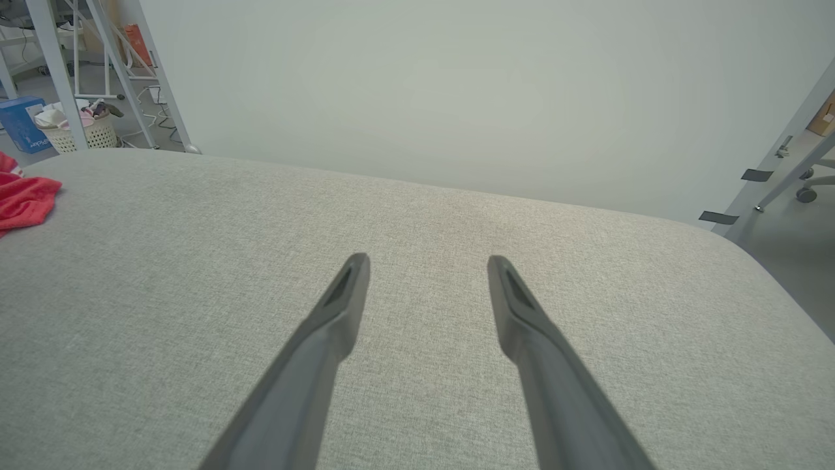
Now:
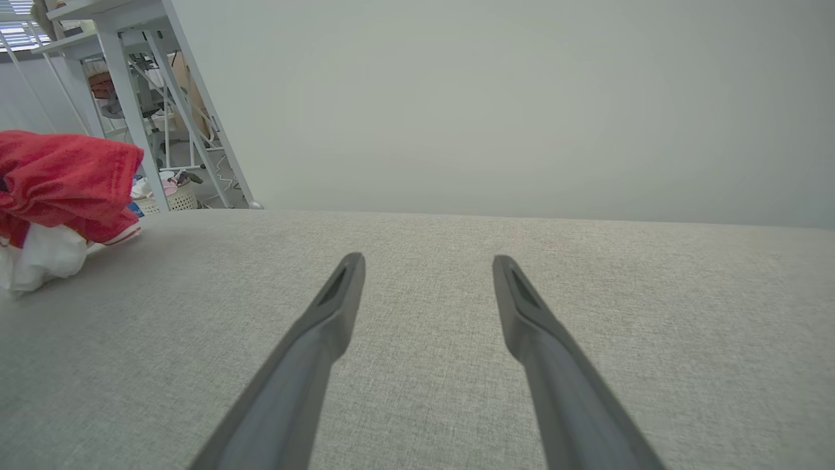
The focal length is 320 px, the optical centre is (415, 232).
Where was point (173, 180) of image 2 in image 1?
[88, 110]
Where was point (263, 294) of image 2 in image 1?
[224, 232]
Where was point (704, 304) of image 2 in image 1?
[546, 258]
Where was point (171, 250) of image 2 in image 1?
[123, 188]
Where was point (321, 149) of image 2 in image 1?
[269, 103]
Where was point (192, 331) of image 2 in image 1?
[163, 257]
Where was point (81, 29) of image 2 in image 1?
out of view
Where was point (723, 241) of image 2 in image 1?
[576, 219]
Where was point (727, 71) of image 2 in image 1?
[611, 91]
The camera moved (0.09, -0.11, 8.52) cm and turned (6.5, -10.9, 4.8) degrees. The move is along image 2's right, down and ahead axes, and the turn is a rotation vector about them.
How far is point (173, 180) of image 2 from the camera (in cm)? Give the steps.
Match in image 1: (88, 110)
Lens distortion: too large to triangulate
Depth by eye: about 138.4 cm
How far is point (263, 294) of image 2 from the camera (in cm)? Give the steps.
Match in image 1: (224, 232)
Lens distortion: small
Corrected for the turn = (224, 232) rotated by (-6.5, 10.9, -4.8) degrees = (300, 279)
Parallax in x = 300 - 263 = 37 px
Pixels from centre = 300 - 415 = -115 px
Depth = (focal length * move right - pixels from centre * move ahead) / parallax = (320 * 0.09 - (-115) * 8.52) / 37 = (28.8 - (-979.8)) / 37 = 1008.6 / 37 = 27.3 cm
